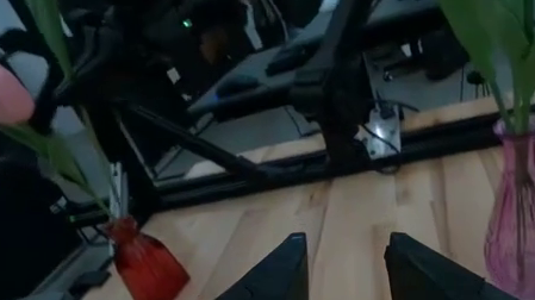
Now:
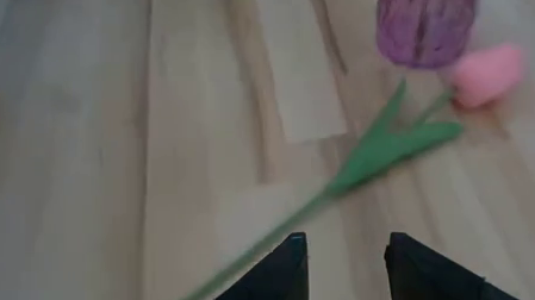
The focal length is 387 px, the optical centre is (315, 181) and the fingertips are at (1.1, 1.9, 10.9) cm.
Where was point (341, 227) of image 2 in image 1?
out of view
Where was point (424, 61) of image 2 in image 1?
[528, 293]
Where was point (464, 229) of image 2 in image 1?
out of view
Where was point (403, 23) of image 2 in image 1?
[503, 264]
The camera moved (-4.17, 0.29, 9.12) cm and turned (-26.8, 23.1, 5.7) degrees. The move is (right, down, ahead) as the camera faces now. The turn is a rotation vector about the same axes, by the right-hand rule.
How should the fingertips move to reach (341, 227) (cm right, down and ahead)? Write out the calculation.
In image 1: out of view, so can't triangulate
Depth ~ 21.9 cm
Right of the camera = (x - centre x) * depth / focal length = (341 - 315) * 21.9 / 387 = 1.5 cm
Down from the camera = (y - centre y) * depth / focal length = (227 - 181) * 21.9 / 387 = 2.6 cm
From the fingertips = (right, down, depth) - fingertips = (1.5, 2.6, 21.9) - (1.1, 1.9, 10.9) = (0.4, 0.7, 11.0) cm
Would the fingertips close on that exact spot? no
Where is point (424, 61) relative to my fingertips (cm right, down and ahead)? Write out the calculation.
In image 1: (528, 293)
Lens distortion: small
Corrected for the turn = (528, 293) rotated by (26.8, -23.1, -5.7) degrees = (351, 92)
Shift in x = 351 - 424 = -73 px
Pixels from centre = 351 - 315 = 36 px
Depth = (focal length * move right - pixels from centre * move ahead) / shift = (387 * (-4.17) - 36 * 9.12) / (-73) = (-1613.79 - 328.32) / (-73) = -1942.11 / (-73) = 26.6 cm
Right of the camera = (x - centre x) * depth / focal length = (424 - 315) * 26.6 / 387 = 7.5 cm
Down from the camera = (y - centre y) * depth / focal length = (61 - 181) * 26.6 / 387 = -8.2 cm
From the fingertips = (right, down, depth) - fingertips = (7.5, -8.2, 26.6) - (1.1, 1.9, 10.9) = (6.4, -10.1, 15.7) cm
Would the fingertips close on that exact spot? no
